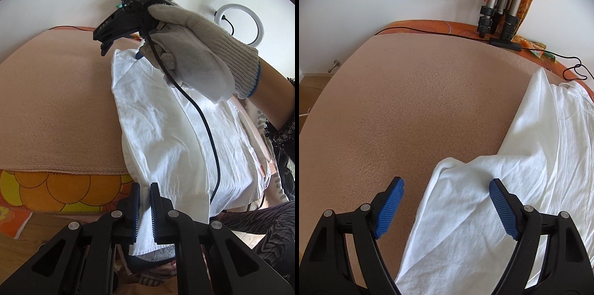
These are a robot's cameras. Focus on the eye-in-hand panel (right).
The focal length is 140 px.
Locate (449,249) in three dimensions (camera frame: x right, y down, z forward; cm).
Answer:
(0.3, 11.1, 12.4)

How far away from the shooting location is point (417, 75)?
0.187 metres

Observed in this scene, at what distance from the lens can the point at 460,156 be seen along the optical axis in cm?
15.5

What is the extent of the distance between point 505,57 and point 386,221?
0.948 feet

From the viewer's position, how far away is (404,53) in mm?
204

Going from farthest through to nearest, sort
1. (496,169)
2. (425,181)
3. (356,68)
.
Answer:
(356,68)
(425,181)
(496,169)

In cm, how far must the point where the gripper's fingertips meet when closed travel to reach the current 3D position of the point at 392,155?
7.1

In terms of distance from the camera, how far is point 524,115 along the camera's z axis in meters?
0.153

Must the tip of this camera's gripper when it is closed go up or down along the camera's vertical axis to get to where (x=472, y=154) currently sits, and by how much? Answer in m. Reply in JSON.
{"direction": "up", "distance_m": 0.025}

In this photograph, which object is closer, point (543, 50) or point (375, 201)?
point (375, 201)

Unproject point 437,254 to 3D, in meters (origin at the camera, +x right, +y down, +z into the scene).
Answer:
(-0.010, 0.117, 0.122)

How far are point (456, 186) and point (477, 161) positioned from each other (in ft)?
0.102

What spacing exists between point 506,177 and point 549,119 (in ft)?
0.375

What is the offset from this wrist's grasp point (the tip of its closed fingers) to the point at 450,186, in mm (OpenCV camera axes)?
(3, 4, -1)

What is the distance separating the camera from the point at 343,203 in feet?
0.445

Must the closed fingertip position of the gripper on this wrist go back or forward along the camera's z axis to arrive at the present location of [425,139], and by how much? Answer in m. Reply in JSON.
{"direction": "forward", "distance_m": 0.030}

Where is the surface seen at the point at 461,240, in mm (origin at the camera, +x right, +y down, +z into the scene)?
(16, 100, 127)

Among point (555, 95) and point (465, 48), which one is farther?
point (465, 48)

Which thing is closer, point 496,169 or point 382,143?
point 496,169

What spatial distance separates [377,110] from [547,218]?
0.214m

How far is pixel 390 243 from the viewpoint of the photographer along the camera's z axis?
4.96 inches

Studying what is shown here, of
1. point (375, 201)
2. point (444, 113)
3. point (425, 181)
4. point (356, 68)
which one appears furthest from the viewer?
point (356, 68)

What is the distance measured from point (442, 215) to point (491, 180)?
0.058 m

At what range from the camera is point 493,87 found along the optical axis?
18.3 cm

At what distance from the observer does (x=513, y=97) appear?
180 mm

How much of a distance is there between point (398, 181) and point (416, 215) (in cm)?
4.5

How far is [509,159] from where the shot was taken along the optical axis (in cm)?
12.3
